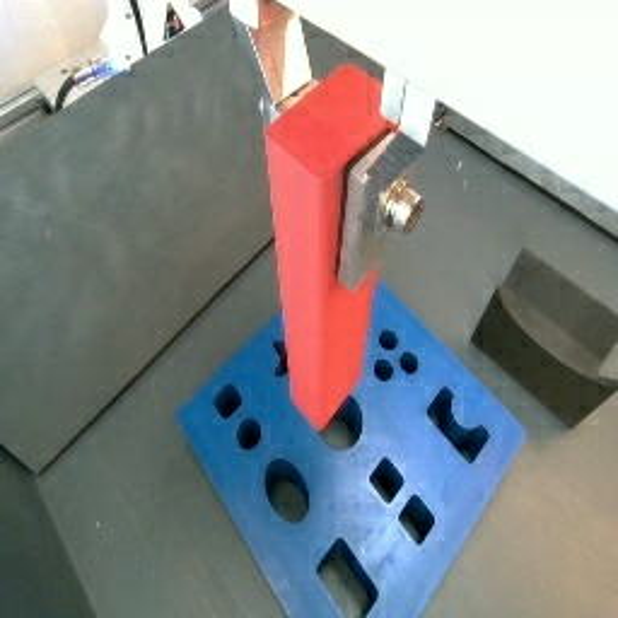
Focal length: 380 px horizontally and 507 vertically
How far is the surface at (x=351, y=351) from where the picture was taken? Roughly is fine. 21 cm.
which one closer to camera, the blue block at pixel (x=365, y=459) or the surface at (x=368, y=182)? Closer: the surface at (x=368, y=182)
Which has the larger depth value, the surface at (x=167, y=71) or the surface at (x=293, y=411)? The surface at (x=167, y=71) is the farther one.
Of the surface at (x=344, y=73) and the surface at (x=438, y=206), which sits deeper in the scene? The surface at (x=438, y=206) sits farther back.
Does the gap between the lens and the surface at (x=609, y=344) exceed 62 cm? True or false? False
